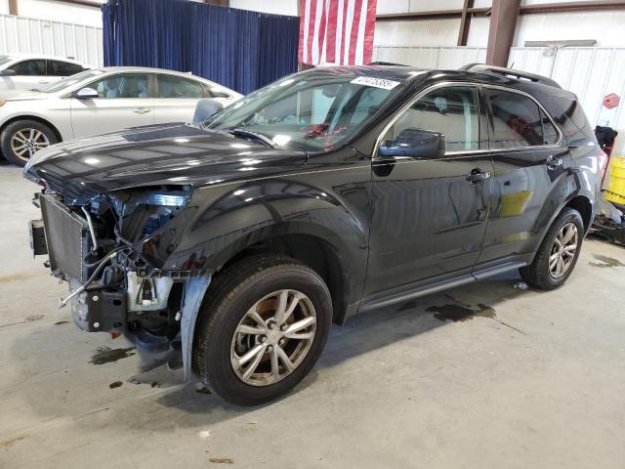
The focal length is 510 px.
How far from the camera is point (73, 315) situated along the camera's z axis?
2.27 m

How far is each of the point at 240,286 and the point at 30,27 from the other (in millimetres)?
12291

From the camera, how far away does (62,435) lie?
7.06 feet

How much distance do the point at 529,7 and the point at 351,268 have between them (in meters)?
6.98

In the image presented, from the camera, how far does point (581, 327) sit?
11.7 ft

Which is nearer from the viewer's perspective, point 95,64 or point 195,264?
point 195,264

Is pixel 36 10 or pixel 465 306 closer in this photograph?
pixel 465 306

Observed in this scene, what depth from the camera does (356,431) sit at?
2.32m

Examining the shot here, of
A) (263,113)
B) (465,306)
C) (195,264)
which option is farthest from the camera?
(465,306)

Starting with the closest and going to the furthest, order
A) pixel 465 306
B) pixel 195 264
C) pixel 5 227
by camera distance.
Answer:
pixel 195 264 < pixel 465 306 < pixel 5 227

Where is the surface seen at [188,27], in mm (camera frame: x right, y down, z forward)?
(-2613, -4368, 10844)

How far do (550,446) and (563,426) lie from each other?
0.20 meters

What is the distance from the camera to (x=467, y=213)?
10.0 feet

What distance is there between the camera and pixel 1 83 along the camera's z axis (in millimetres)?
8500

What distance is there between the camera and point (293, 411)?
2.43 meters

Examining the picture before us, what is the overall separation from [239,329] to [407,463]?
2.99ft

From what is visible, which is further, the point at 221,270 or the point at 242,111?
the point at 242,111

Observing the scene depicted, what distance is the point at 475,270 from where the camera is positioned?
338 cm

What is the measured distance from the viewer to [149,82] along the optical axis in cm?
738

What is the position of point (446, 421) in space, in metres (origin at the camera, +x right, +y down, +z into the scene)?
(0.64, 0.89, 2.45)

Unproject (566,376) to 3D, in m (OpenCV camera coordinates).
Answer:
(1.45, 0.81, 2.93)

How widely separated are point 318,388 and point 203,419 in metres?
0.61

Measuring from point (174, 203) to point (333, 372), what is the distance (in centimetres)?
132
